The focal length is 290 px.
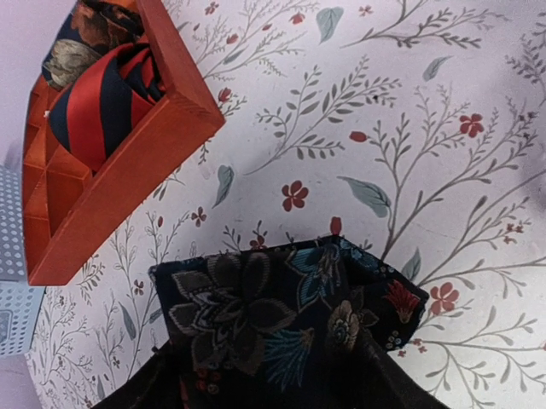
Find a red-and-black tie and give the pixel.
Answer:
[94,111]

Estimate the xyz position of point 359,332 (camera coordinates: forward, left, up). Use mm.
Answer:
(90, -31, -46)

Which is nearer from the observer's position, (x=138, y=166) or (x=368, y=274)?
(x=368, y=274)

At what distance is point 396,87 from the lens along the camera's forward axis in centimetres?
14.3

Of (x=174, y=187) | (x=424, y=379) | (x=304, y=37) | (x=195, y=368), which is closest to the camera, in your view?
(x=195, y=368)

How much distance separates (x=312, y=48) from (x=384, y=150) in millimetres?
85

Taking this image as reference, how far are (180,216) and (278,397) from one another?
14.8 centimetres

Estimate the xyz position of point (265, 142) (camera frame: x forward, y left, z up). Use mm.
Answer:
(175, 3, 35)

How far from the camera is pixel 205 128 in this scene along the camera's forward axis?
7.28 inches

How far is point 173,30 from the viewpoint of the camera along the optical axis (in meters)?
0.233

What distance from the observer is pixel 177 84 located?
155mm

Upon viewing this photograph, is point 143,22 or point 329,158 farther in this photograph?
point 143,22

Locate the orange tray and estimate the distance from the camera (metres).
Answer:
(128,183), 0.192 metres

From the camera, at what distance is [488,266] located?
109 mm

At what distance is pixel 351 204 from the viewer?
0.146 m

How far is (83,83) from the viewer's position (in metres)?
0.132

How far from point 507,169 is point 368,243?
0.082 metres

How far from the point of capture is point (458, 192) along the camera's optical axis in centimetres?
12.1

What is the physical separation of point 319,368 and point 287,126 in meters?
0.133

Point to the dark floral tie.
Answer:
(281, 324)
